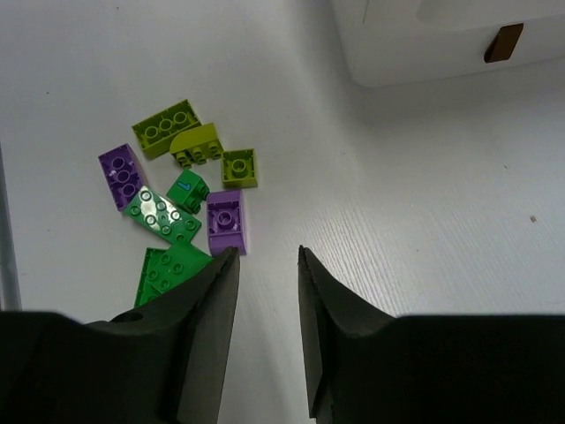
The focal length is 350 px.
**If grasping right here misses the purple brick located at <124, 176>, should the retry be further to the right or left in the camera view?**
left

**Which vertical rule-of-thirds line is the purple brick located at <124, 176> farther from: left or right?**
right

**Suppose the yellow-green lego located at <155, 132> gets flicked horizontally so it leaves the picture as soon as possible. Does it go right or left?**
left

